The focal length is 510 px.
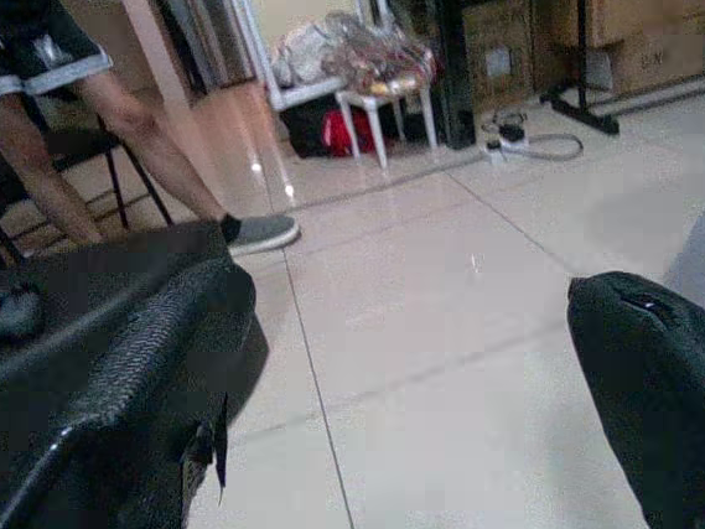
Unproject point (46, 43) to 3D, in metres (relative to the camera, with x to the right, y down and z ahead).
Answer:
(-0.636, -0.460, 1.059)

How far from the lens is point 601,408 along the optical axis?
91mm

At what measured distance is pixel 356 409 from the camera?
0.850 m

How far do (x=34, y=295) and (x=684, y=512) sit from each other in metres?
0.814

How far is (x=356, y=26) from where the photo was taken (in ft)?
4.967

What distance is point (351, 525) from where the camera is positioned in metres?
0.689

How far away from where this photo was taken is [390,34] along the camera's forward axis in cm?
145.6

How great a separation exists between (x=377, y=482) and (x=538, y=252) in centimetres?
60.4

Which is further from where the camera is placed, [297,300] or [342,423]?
[297,300]

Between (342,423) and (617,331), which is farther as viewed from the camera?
(342,423)

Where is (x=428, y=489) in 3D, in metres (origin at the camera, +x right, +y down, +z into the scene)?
(0.105, 0.312, 0.702)

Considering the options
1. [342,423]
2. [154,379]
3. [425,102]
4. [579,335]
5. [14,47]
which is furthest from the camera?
[425,102]

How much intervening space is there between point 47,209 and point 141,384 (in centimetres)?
137.1

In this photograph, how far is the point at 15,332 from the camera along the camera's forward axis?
26.16 inches

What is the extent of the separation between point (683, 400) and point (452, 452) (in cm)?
72.7

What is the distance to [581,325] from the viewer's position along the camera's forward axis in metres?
0.094

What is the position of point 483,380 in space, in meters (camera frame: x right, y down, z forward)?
(0.217, 0.191, 0.829)

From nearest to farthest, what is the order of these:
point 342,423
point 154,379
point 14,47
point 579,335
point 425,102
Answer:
point 154,379 < point 579,335 < point 342,423 < point 14,47 < point 425,102

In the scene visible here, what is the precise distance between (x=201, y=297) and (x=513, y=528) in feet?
2.215

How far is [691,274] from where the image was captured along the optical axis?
0.595m

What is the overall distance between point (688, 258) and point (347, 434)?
1.790ft

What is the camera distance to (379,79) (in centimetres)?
151.3

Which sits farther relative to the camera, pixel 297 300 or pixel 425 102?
pixel 425 102
